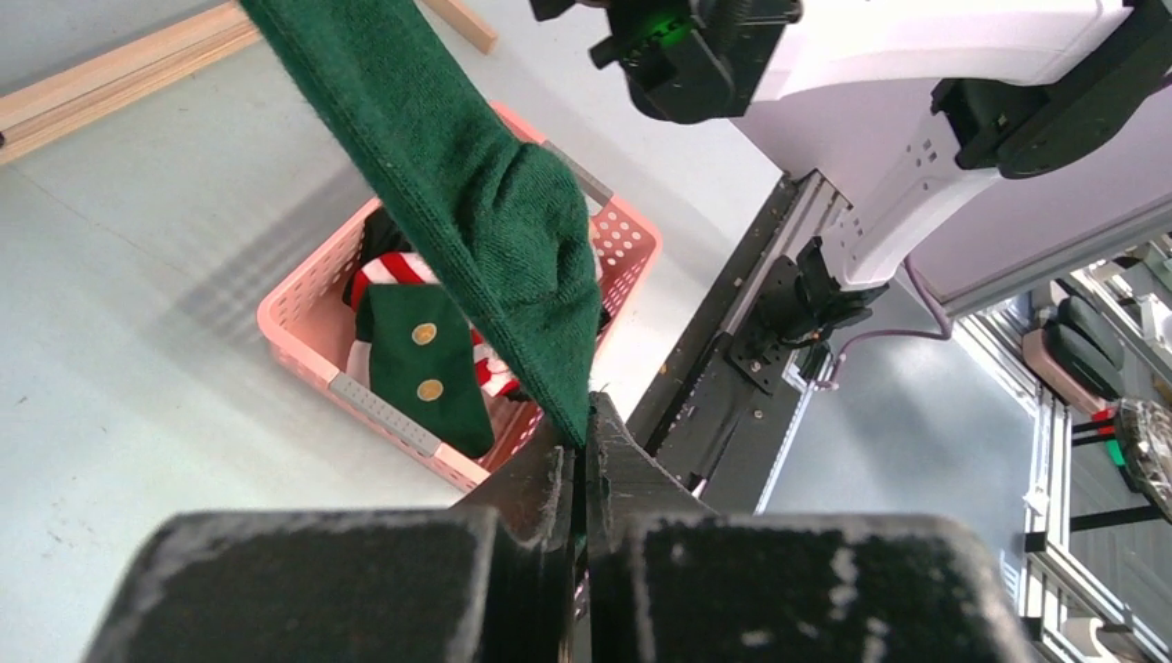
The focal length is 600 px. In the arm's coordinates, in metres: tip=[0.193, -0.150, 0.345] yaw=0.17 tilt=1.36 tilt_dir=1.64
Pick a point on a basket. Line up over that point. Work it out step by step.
Basket: pixel (303, 316)
Where the gripper would land: (379, 549)
Error right in the picture ≈ -0.082 m
Error up in the picture ≈ 0.161 m
Picture right, in the arm's axes = (cos(yaw), sin(yaw)) = (cos(0.17), sin(0.17)) = (0.986, 0.169)
Picture up, in the arm's axes = (-sin(yaw), cos(yaw)) = (-0.169, 0.986)
Move = error right × picture right + error up × picture up = -0.082 × (0.986, 0.169) + 0.161 × (-0.169, 0.986) = (-0.108, 0.145) m
Goal = tip + move = (0.193, -0.150) + (-0.108, 0.145) = (0.085, -0.005) m
Length of the move = √((-0.108)² + 0.145²) = 0.181 m
Lined up to begin with (within 0.02 m)? 0.181 ≥ 0.02, so no
